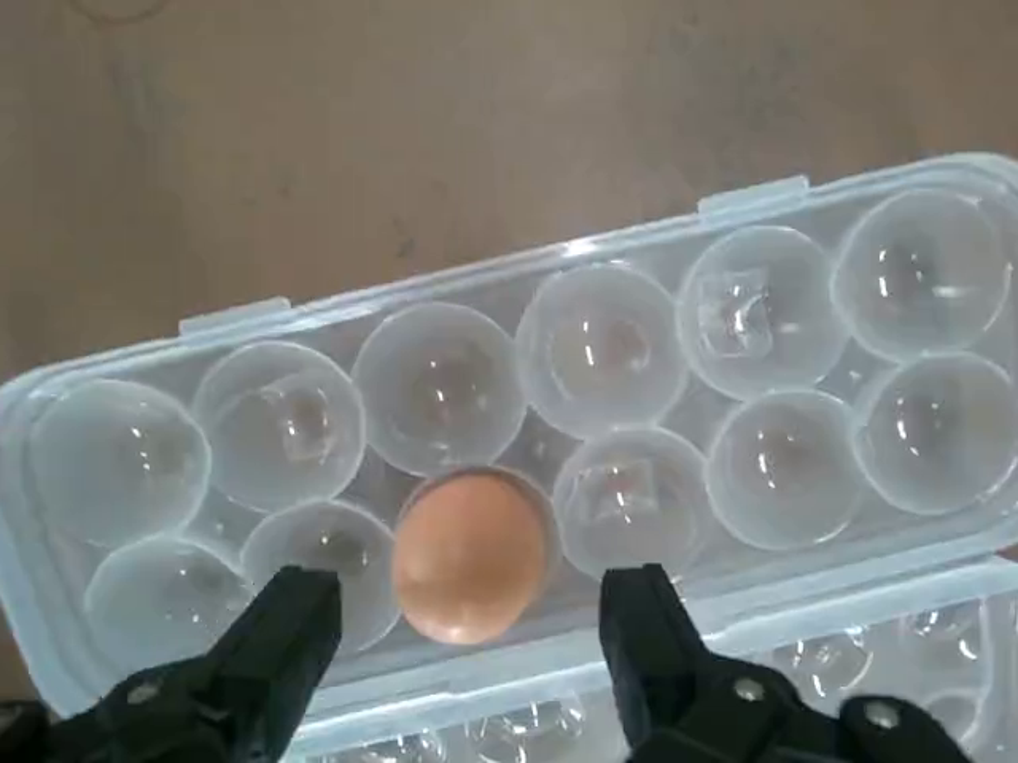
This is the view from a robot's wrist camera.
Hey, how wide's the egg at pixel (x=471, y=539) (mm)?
It measures about 45 mm.
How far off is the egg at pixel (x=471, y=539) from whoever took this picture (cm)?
16.7 cm from the camera.
